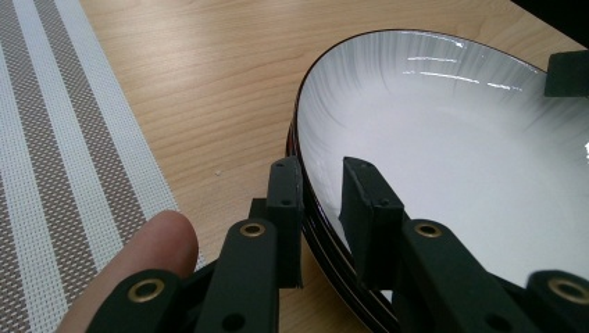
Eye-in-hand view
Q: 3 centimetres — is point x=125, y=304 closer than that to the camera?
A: nope
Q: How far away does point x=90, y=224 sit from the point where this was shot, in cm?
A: approx. 12.7 centimetres
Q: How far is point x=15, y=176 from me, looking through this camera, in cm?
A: approx. 13.3 centimetres
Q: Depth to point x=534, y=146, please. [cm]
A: approx. 18.2 centimetres
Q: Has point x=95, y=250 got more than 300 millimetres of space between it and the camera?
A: nope
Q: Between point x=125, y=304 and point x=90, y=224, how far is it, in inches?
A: approx. 3.7 inches
